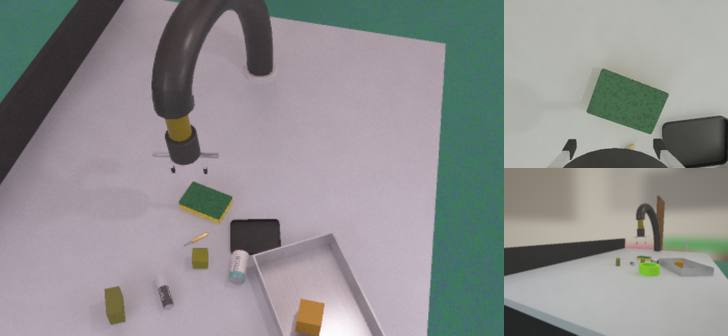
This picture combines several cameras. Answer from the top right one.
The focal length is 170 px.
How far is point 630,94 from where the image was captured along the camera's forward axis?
0.748ft

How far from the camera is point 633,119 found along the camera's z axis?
0.23 metres

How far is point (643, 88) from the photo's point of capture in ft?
0.75

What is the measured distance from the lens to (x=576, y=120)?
25.2 centimetres

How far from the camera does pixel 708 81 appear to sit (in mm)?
259

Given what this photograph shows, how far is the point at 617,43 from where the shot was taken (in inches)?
9.56

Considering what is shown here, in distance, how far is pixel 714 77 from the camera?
25.9 centimetres

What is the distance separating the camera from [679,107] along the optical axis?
10.26 inches

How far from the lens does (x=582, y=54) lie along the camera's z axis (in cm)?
24.1

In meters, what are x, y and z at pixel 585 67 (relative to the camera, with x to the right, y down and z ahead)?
(-0.044, -0.024, 0.243)

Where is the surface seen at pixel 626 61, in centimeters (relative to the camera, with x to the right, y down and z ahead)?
(1.6, -3.2, 24.7)
